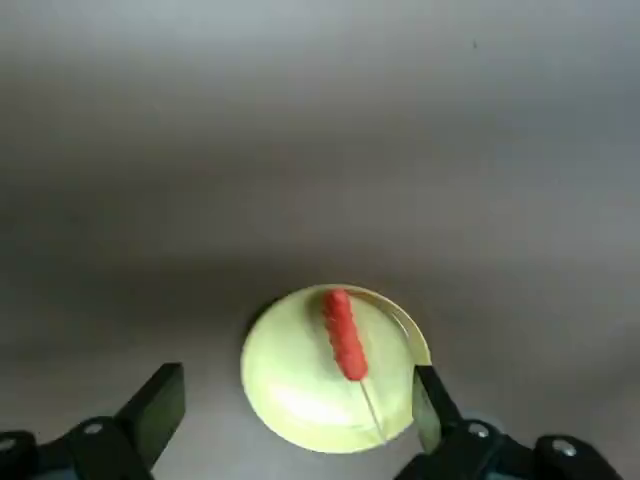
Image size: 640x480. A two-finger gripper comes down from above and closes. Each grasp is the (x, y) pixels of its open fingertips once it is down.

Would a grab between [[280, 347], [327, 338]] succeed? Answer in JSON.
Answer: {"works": false, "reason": "finger_hits_object"}

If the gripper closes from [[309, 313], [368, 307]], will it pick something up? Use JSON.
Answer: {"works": true}

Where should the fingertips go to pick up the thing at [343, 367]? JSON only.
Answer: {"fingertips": [[319, 333], [367, 322]]}

